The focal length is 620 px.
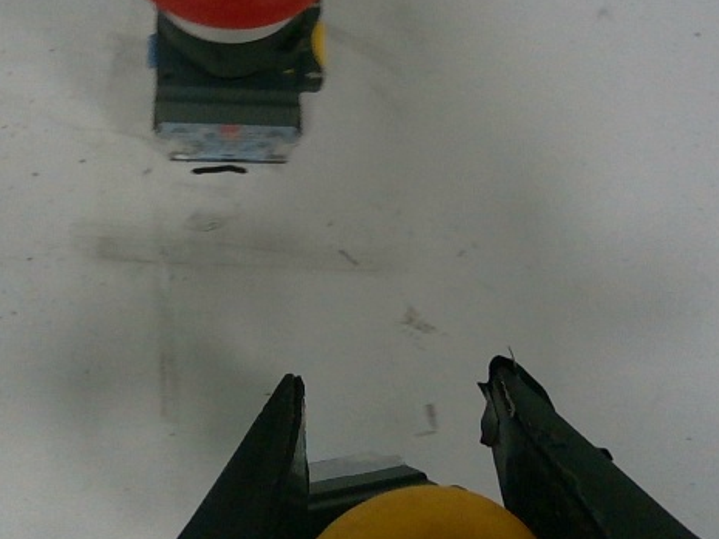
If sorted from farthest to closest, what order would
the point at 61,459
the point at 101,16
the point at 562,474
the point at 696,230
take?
the point at 696,230, the point at 101,16, the point at 61,459, the point at 562,474

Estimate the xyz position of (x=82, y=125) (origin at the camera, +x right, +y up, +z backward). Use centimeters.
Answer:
(-7.6, 3.9, -16.2)

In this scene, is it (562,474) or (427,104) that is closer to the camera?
(562,474)

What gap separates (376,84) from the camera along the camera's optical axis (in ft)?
0.60

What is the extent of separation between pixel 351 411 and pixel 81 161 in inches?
3.88

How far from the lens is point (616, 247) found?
187 millimetres

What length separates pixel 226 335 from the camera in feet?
0.52

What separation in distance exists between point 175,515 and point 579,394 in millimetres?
112

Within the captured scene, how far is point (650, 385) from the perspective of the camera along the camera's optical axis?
18.1 centimetres

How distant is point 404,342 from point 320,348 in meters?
0.02

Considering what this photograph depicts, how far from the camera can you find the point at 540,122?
191 mm

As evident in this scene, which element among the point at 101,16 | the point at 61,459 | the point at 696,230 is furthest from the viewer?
the point at 696,230

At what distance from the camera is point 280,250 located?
6.56 inches

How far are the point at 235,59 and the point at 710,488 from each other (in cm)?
17.0

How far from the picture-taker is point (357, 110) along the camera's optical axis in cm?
17.9

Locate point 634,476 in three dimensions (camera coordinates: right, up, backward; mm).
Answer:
(75, -57, -175)

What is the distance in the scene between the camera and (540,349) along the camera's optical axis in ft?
0.58

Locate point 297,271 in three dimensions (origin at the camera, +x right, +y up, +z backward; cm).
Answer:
(-1.7, 0.0, -16.6)

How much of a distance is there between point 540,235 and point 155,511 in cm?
12.8

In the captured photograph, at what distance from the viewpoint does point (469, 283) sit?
17.6 centimetres

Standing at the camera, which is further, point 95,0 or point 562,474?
point 95,0

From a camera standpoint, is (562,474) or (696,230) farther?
(696,230)

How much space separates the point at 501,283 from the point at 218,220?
3.20 inches
